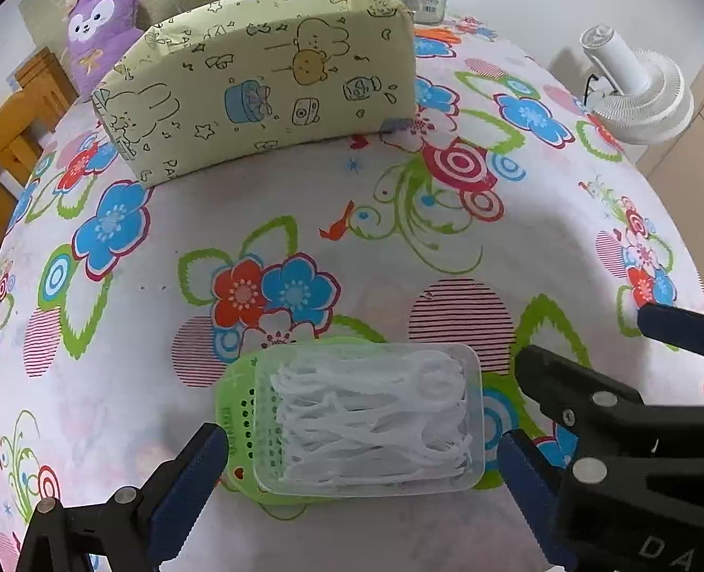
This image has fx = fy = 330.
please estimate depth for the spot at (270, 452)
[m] Approximately 0.122 m.
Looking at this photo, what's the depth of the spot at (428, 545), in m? The depth is 0.111 m.
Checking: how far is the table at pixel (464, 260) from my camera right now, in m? The depth is 0.176 m.
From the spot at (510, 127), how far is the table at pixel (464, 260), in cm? 15.8 cm
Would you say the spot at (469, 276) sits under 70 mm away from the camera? no
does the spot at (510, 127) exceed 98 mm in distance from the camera yes
